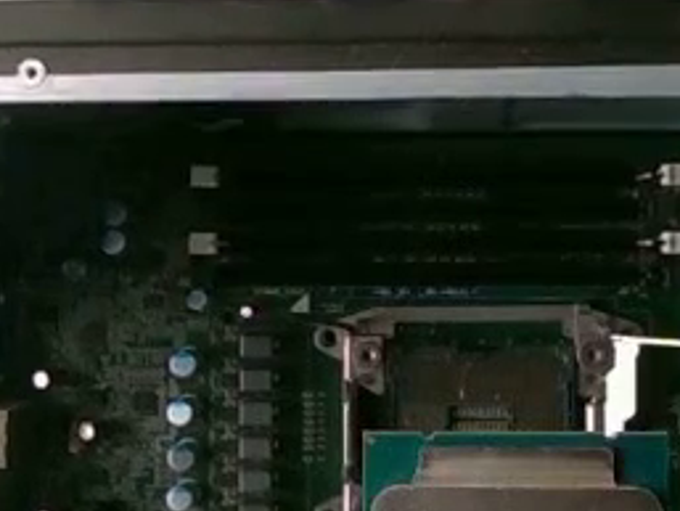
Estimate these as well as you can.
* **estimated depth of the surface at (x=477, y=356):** 32.6 cm.
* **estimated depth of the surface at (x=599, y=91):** 17.9 cm.
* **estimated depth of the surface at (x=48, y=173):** 34.8 cm.
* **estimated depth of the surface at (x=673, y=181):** 30.4 cm.
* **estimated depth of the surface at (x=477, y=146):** 32.9 cm.
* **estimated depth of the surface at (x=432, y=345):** 33.0 cm.
